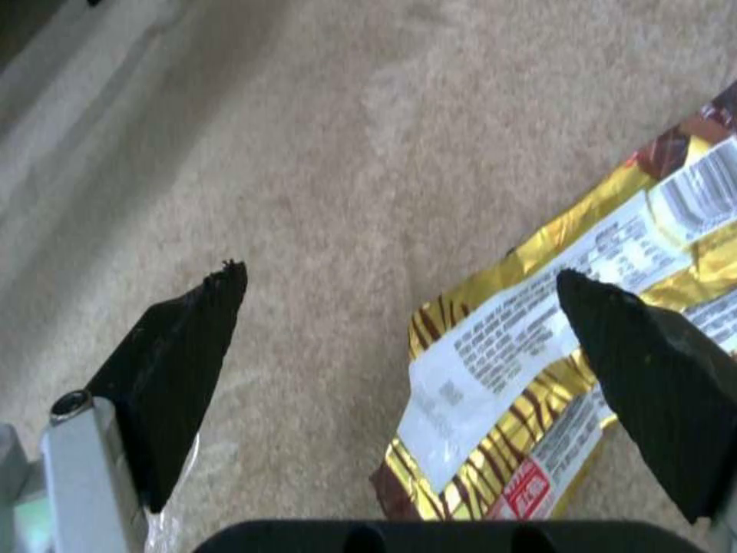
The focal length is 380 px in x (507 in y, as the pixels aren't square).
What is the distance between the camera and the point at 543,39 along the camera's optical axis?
0.731 feet

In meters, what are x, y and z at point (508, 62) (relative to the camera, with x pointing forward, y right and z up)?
(0.225, 0.084, 0.098)

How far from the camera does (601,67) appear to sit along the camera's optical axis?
0.662 feet

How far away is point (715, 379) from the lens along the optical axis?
7.0 centimetres

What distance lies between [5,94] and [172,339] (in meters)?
0.614

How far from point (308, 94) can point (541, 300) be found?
205mm

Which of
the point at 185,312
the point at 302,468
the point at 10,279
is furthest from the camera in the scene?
the point at 10,279

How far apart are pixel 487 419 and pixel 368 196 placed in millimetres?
124

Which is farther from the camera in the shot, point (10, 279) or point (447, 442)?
point (10, 279)

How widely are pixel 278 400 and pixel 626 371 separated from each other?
0.150 meters

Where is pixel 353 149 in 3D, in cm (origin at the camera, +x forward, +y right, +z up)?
(23.9, -1.1, 6.1)

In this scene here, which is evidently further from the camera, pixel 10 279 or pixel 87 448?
pixel 10 279

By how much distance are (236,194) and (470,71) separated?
16.7 cm

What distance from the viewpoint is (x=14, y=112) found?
0.449 meters

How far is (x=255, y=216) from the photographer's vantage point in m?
0.244

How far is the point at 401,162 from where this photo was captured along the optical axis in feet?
0.727

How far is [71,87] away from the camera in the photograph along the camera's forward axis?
426 mm

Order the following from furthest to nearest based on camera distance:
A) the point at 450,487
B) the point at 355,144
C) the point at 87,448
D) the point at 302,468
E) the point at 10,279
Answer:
the point at 10,279
the point at 355,144
the point at 302,468
the point at 450,487
the point at 87,448

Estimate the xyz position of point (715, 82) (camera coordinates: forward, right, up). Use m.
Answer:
(0.177, 0.164, 0.070)

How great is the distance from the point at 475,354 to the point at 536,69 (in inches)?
5.87

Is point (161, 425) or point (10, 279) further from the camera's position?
point (10, 279)

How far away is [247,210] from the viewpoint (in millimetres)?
249

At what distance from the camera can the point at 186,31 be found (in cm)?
38.4
